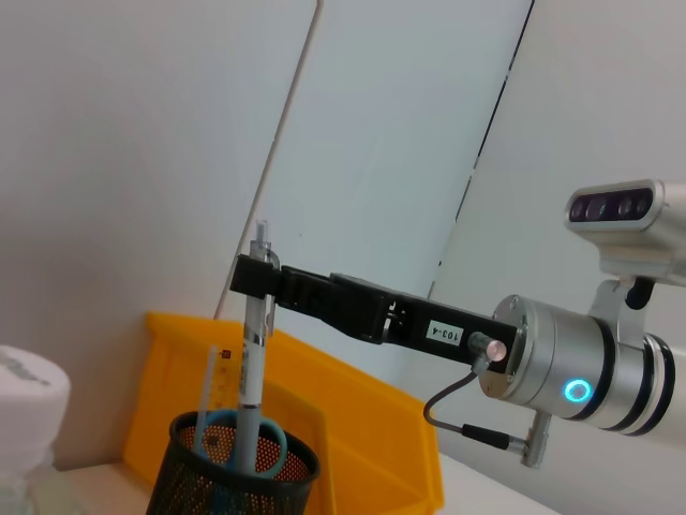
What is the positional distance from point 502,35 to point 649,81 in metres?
0.174

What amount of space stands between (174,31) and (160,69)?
2.6cm

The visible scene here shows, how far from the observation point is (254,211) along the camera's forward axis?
0.552m

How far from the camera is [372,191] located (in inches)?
26.91

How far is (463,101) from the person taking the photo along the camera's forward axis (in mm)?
768

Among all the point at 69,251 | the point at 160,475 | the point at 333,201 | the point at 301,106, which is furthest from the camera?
the point at 333,201

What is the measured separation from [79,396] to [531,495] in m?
0.570

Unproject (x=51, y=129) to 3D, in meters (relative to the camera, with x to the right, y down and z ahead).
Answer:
(-0.169, -0.078, 0.393)

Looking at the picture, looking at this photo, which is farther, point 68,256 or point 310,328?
point 310,328

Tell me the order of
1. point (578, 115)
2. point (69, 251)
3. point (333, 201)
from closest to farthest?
point (69, 251)
point (333, 201)
point (578, 115)

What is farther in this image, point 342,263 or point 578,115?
point 578,115

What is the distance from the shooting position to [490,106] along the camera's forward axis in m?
0.826

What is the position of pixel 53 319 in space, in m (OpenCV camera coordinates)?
(-0.187, 0.039, 0.437)

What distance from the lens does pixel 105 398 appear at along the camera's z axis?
49.1 centimetres

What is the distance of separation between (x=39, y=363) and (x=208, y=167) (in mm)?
363

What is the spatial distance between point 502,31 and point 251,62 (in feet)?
1.333

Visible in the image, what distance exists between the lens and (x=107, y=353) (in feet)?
1.577

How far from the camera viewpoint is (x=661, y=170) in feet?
2.451

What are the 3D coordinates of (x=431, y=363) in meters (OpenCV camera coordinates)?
(0.129, 0.139, 0.881)

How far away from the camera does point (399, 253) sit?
2.545ft

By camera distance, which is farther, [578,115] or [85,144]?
[578,115]

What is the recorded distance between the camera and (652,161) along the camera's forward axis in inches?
29.59

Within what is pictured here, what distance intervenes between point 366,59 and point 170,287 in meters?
0.272
